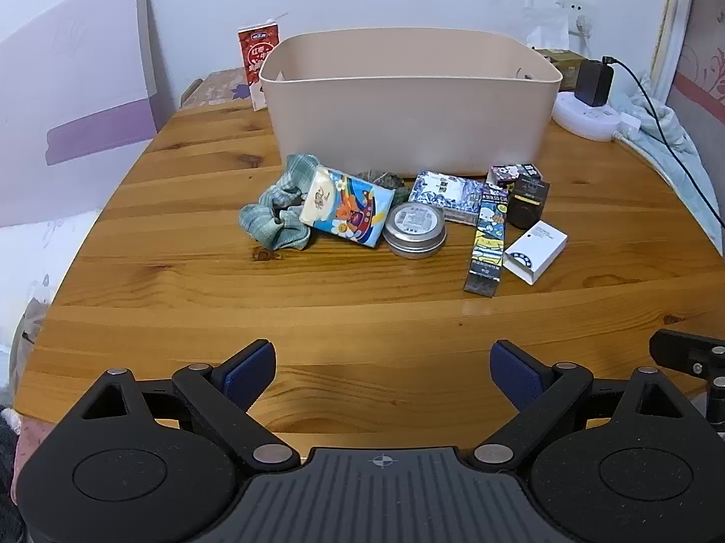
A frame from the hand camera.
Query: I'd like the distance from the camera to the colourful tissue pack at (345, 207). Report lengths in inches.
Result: 11.3 in
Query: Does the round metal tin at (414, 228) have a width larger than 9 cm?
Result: no
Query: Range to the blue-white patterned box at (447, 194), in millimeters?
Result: 325 mm
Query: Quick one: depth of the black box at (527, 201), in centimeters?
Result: 30.4 cm
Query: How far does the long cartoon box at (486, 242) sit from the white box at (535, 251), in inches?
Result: 1.8 in
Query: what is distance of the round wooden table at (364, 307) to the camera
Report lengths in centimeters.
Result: 26.9 cm
